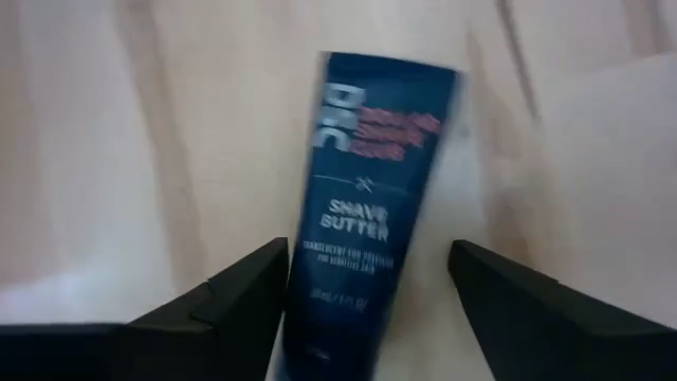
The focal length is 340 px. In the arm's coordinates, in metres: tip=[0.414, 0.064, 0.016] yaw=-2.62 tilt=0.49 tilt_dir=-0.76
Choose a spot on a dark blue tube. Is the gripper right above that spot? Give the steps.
Dark blue tube: at (364, 212)
Spot straight below the gripper: (373, 253)
Offset right in the picture: about -0.001 m
Offset up in the picture: about 0.012 m
Picture right, in the arm's axes = (cos(yaw), sin(yaw)) = (cos(-2.62), sin(-2.62)) = (-0.867, -0.498)
Picture up, in the arm's axes = (-sin(yaw), cos(yaw)) = (0.498, -0.867)
Move = offset right * picture right + offset up * picture up = -0.001 * (-0.867, -0.498) + 0.012 * (0.498, -0.867) = (0.007, -0.010) m
New position = tip + move = (0.414, 0.064) + (0.007, -0.010) = (0.421, 0.054) m
Distance to move = sqrt(0.007^2 + (-0.010)^2) = 0.012 m
Lined up (within 0.02 m)? 0.012 < 0.02, so yes
